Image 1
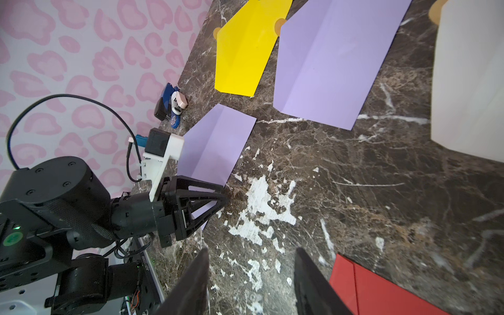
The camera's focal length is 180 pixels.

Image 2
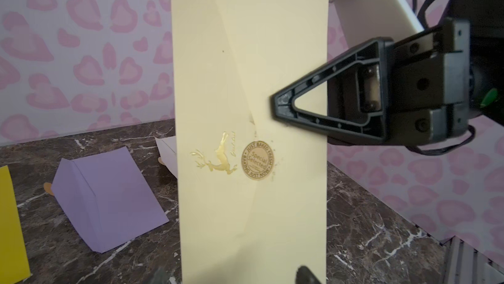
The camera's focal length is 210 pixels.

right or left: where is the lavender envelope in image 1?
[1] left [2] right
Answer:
2
